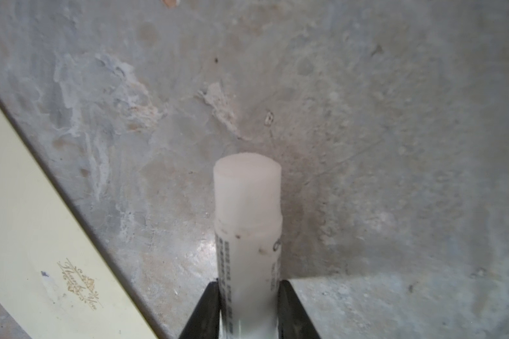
### How far is the cream envelope at (11, 230) from the end of the gripper fingers? No need to be exact.
151 millimetres

